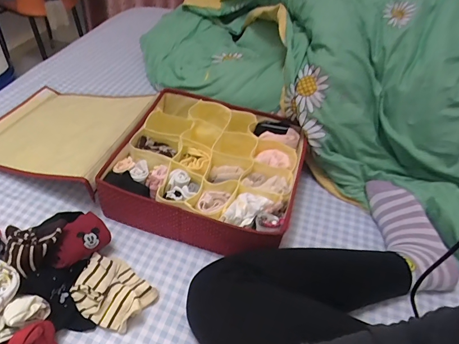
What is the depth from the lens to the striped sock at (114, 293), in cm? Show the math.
Edge pixels: (91, 257), (148, 306)
Physical size across the view ~ 12.0 cm
Apparent size = sqrt((148 - 91)**2 + (306 - 257)**2) = 75 px
Focal length ~ 340 px
Depth = focal length * physical size / apparent size = 340 * 12.0 / 75 = 54.4 cm
